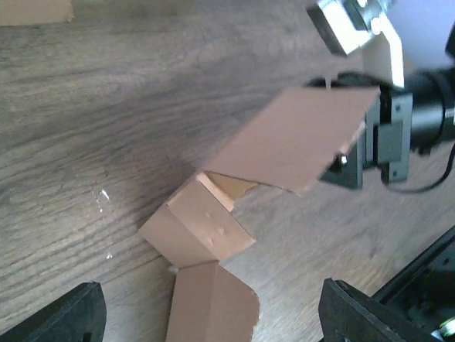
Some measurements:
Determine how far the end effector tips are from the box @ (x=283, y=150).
3.3 inches in a straight line.

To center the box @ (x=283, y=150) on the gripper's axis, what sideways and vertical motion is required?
Move 1.4 inches right and 1.0 inches up.

